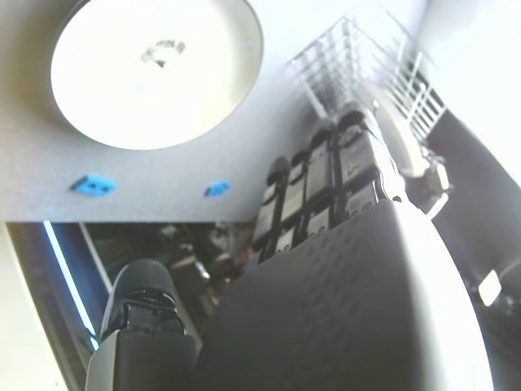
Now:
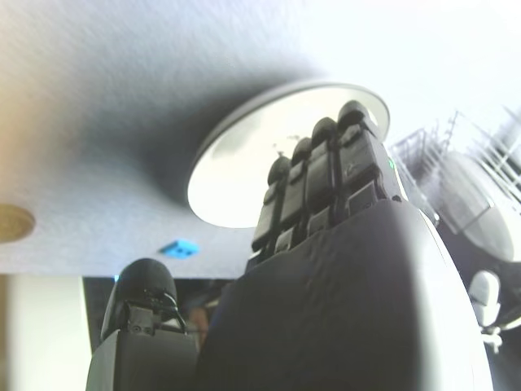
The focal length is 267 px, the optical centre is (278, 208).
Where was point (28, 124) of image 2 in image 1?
out of view
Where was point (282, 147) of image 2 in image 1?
[160, 56]
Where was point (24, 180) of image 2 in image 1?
out of view
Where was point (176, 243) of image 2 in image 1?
[86, 177]
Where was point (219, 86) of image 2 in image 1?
out of view
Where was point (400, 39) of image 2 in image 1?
out of view
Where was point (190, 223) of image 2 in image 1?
[93, 153]
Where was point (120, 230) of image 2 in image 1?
[12, 163]
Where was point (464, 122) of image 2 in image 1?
[361, 34]
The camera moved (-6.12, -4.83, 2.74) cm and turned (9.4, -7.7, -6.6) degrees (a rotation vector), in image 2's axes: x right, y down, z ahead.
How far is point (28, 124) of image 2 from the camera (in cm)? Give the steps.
Same point in image 1: out of view, so can't triangulate
Depth by eye ≈ 14.2 cm
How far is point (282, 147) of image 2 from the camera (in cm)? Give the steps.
Same point in image 1: (160, 56)
Lens distortion: small
With the camera's turn undone = (160, 56) rotated by (-9.4, 7.7, 6.6) degrees = (221, 106)
Shift in x = 221 - 282 = -61 px
Pixels from centre = 221 - 278 = -57 px
Depth = (focal length · move right - pixels from centre · move ahead) / shift = (267 · (-6.12) - (-57) · 2.74) / (-61) = (-1634.04 - (-156.18)) / (-61) = -1477.86 / (-61) = 24.2 cm
